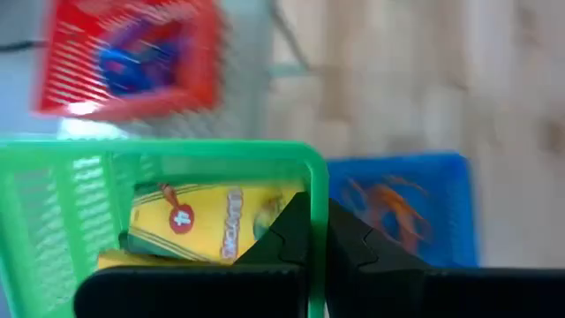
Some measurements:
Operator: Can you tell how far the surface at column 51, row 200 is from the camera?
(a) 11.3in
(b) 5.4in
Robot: b
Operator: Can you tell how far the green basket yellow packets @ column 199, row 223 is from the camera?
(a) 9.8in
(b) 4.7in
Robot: b
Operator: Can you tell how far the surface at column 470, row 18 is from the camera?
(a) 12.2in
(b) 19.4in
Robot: a
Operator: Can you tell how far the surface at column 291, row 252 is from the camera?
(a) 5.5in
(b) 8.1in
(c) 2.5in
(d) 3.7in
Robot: c
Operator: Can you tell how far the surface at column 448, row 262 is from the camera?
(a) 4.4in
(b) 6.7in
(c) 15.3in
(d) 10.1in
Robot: d
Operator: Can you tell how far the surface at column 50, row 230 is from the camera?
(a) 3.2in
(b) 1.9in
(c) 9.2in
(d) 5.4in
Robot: d
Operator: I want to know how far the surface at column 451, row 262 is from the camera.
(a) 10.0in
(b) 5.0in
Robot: a
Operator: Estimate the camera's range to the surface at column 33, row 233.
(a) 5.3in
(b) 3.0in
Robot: a
